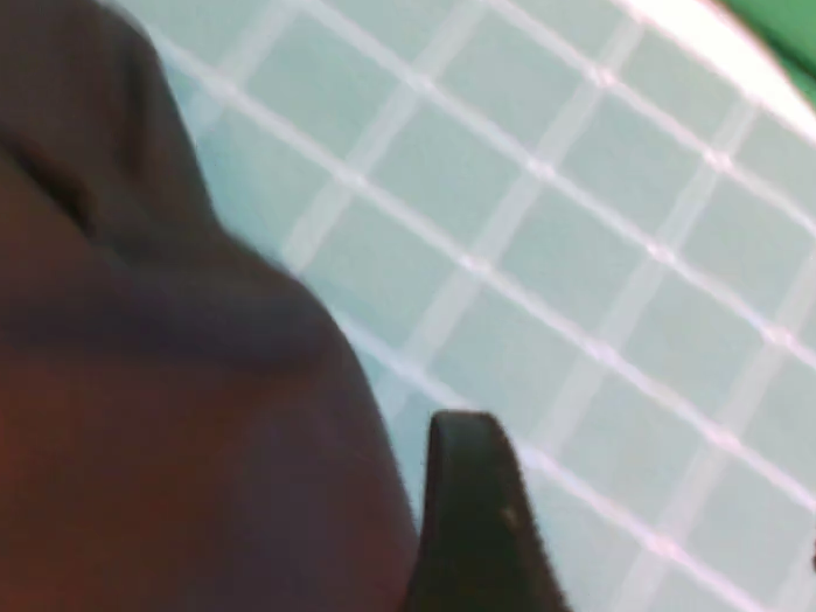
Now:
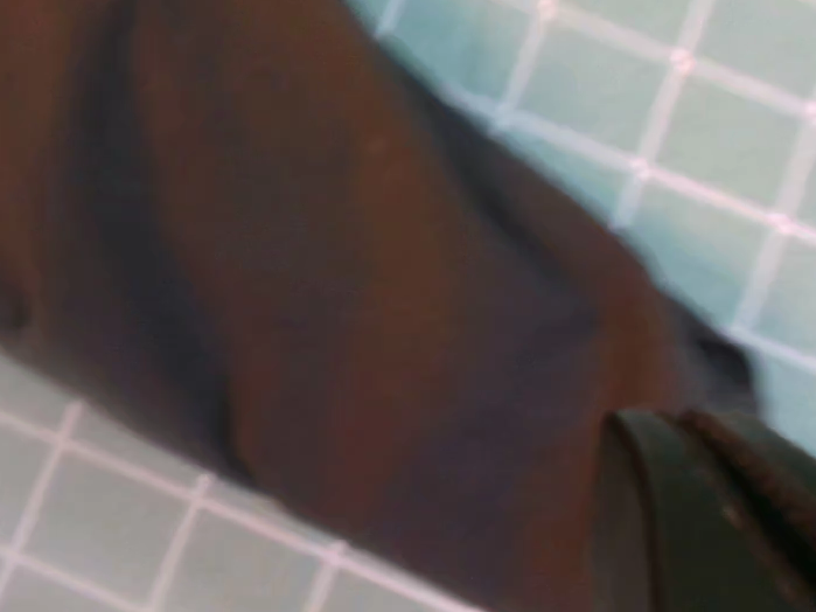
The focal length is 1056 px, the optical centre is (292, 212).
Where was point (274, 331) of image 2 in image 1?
out of view
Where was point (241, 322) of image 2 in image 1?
out of view
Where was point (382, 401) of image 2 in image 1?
out of view
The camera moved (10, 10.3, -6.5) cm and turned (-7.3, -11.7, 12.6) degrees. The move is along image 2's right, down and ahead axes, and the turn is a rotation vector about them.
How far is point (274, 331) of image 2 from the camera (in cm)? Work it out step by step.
Same point in image 1: out of view, so can't triangulate
Depth ≈ 32.8 cm
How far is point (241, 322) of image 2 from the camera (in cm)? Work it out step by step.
Same point in image 1: out of view, so can't triangulate
Depth ≈ 33.0 cm
